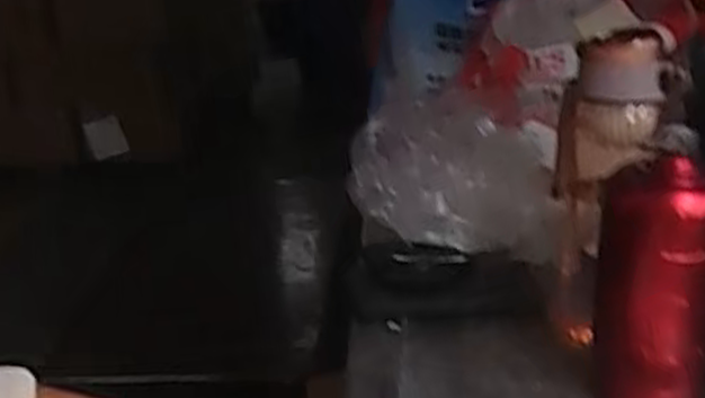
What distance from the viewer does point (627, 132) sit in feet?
2.069

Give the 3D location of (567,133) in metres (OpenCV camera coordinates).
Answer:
(0.160, -0.049, 0.664)

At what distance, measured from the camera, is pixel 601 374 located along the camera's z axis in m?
0.610

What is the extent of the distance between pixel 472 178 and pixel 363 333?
0.208 m

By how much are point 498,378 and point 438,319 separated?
3.41 inches

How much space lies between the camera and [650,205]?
1.756 feet

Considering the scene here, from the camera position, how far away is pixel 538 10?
106.1 centimetres

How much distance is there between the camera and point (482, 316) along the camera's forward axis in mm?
727

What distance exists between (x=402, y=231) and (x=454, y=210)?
0.062 m

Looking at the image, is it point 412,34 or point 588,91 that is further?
point 412,34

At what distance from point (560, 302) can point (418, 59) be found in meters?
0.576

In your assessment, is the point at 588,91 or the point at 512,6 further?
the point at 512,6

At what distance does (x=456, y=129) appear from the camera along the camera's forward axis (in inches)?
33.96

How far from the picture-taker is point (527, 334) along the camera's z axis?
2.285ft

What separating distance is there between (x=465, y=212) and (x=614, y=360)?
0.819ft

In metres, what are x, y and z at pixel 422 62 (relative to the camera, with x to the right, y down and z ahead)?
(0.096, -0.185, 1.210)

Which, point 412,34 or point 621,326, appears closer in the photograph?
point 621,326

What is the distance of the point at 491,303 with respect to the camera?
0.739 m

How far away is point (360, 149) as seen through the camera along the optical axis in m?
0.837

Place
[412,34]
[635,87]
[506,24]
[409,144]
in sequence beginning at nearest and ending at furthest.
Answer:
[635,87], [409,144], [506,24], [412,34]

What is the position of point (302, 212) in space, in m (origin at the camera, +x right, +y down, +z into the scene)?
(-0.139, 0.038, 2.453)

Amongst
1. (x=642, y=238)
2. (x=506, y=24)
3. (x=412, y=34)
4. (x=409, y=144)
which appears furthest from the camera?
(x=412, y=34)

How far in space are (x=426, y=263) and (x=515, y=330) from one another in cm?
12.2
